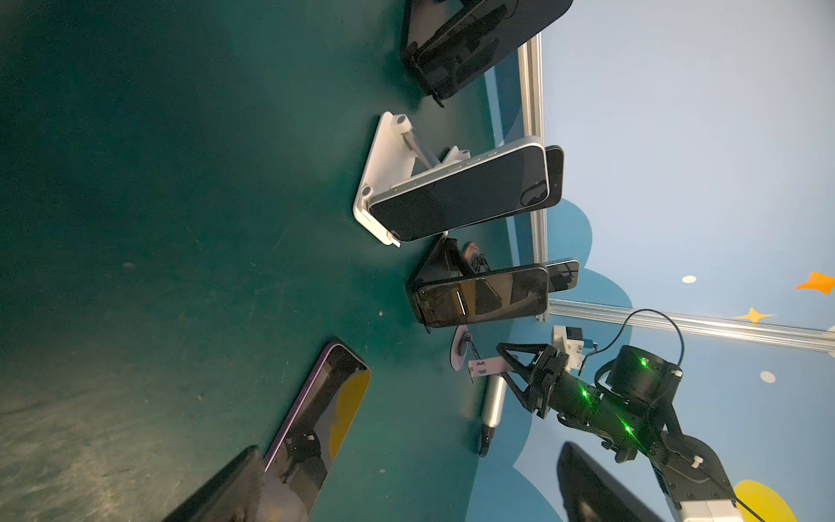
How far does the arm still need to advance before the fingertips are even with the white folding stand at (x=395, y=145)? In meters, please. It's 0.26 meters.
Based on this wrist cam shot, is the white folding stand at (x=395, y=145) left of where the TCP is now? Yes
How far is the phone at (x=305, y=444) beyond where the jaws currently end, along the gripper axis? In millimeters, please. 101 millimeters.
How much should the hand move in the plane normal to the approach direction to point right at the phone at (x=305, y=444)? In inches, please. You'd move 3 inches to the left and 5 inches down.
